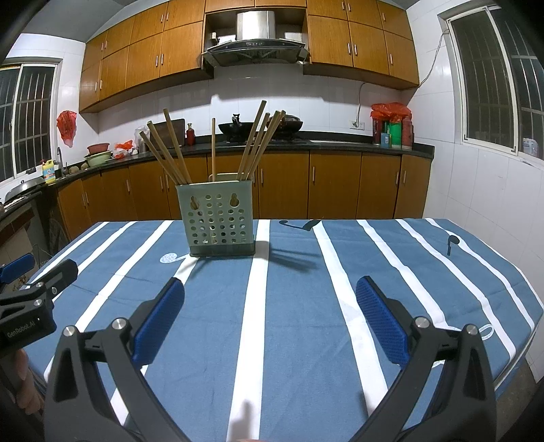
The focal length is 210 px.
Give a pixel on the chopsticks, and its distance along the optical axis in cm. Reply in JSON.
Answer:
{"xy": [166, 152], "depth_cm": 27.0}

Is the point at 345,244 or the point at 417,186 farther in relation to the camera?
the point at 417,186

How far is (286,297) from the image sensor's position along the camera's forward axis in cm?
28.3

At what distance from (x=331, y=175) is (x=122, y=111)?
2364 millimetres

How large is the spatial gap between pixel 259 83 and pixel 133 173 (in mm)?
1410

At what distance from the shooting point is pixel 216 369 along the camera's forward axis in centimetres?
17.4

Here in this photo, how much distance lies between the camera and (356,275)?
0.320 metres

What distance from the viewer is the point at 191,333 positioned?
8.57 inches

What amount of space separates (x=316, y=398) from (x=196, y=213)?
0.320m

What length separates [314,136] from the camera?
187.1 cm

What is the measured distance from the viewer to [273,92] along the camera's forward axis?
171.9cm

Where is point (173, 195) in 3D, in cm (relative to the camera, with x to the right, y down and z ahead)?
(-77.4, -21.2, 153.8)

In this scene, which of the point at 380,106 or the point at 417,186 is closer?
the point at 417,186

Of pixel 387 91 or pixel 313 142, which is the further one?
pixel 387 91

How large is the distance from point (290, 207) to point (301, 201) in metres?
0.096

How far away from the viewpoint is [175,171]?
0.987 feet

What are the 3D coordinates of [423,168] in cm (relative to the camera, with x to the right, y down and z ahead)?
(133.3, -46.7, 142.9)

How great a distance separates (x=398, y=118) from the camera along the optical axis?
1.537m
